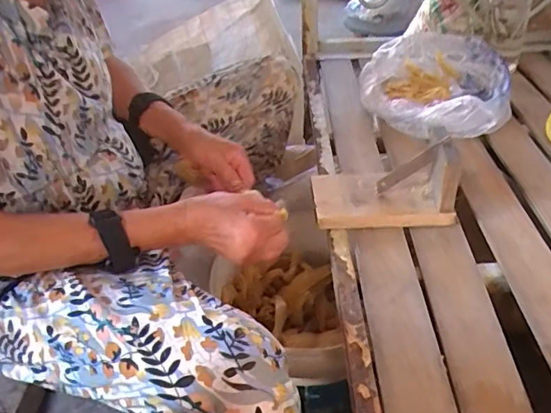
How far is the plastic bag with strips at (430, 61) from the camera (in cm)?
82.0
